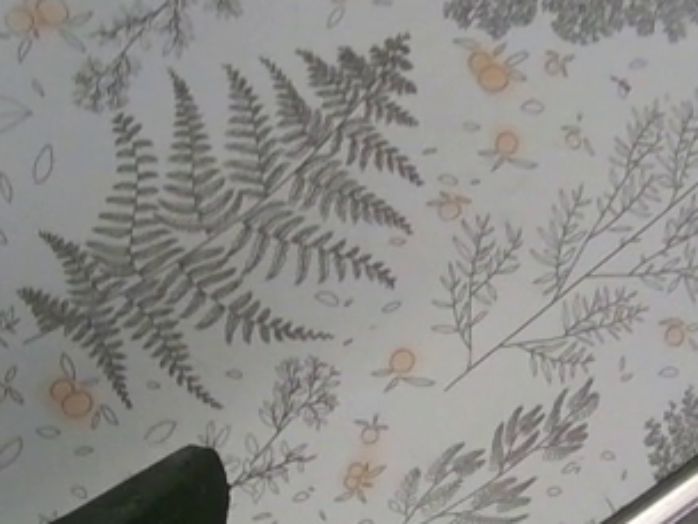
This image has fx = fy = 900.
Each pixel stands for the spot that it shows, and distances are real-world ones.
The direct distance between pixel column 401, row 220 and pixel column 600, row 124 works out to nine centimetres.
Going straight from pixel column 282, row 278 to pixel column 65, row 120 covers eight centimetres.
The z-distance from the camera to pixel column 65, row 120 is thirty centimetres.
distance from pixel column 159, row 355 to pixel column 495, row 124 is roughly fourteen centimetres
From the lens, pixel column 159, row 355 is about thirty centimetres away.
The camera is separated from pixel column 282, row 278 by thirty-one centimetres.
